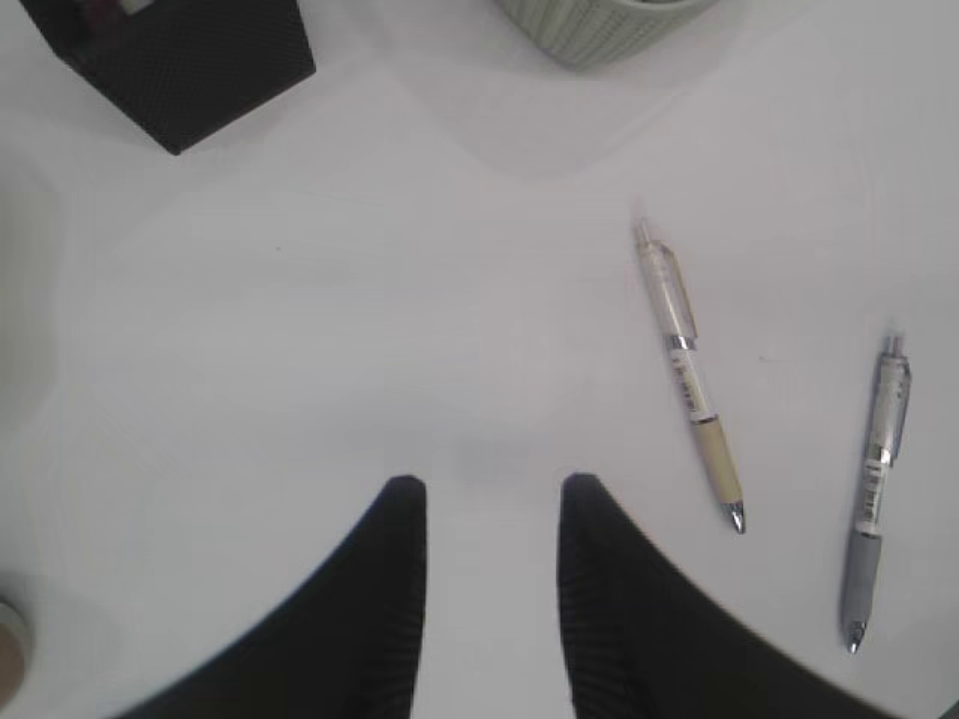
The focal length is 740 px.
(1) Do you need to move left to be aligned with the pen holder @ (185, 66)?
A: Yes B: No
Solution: A: Yes
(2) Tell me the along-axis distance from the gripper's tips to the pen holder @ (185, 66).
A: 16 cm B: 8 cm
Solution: A: 16 cm
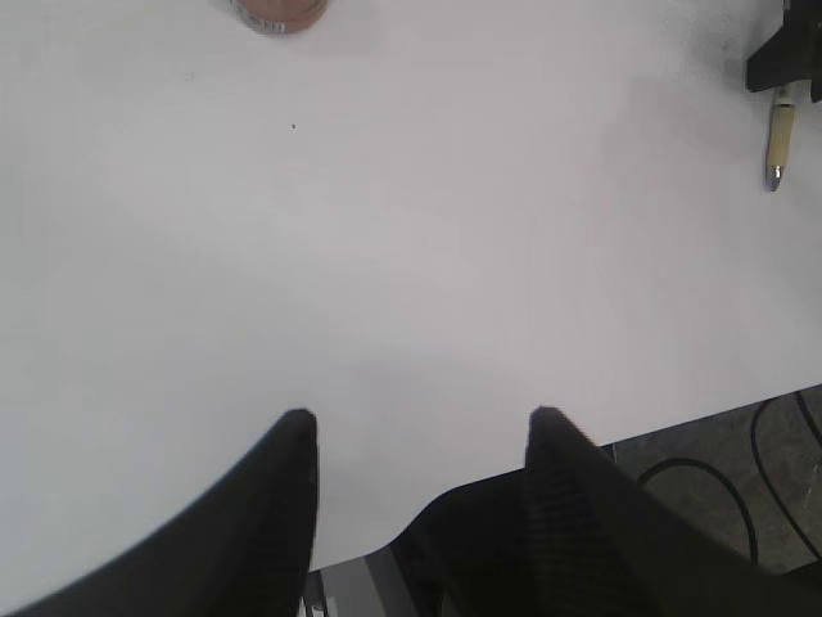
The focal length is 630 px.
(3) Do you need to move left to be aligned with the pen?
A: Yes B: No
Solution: B: No
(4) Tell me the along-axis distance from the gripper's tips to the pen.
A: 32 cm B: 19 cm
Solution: A: 32 cm
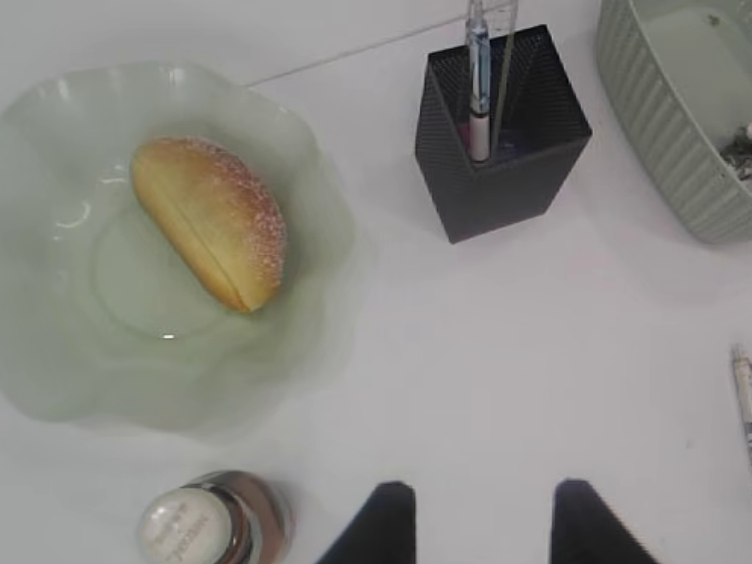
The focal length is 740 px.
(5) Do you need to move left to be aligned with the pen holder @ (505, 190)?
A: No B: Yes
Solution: A: No
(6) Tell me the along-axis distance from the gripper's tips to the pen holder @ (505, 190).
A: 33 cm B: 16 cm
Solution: A: 33 cm
